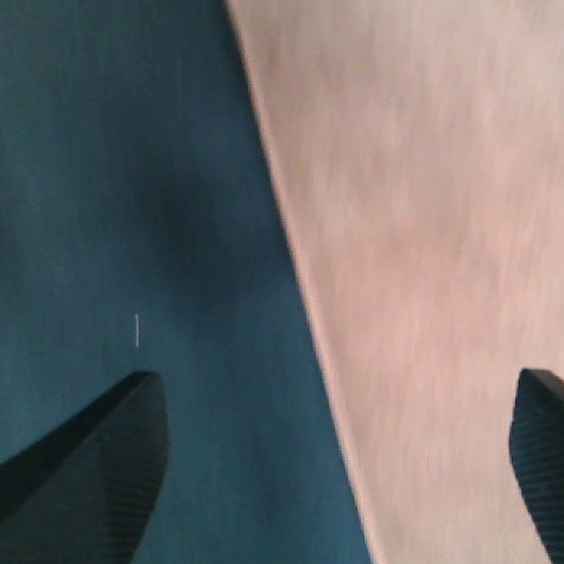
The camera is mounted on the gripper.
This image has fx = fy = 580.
Is the brown terry towel at [496, 169] to the gripper's left or to its right?

Right.

Determine if the end effector, advanced 370 mm along its pointing direction, would still be short of the brown terry towel at [496, 169].

No.

